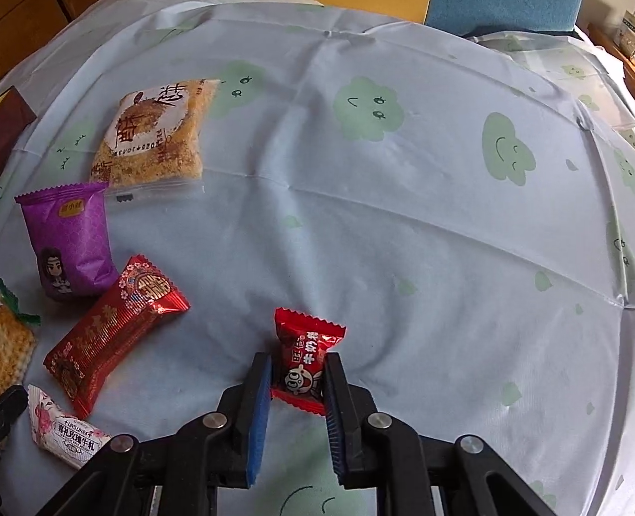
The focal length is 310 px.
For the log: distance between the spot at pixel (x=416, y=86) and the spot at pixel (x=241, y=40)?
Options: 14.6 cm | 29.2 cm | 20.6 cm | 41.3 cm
14.6 cm
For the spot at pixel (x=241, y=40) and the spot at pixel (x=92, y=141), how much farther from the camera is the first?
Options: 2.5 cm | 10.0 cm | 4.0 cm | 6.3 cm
4.0 cm
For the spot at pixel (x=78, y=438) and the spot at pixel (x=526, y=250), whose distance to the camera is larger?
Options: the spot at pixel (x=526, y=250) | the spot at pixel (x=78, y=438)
the spot at pixel (x=526, y=250)
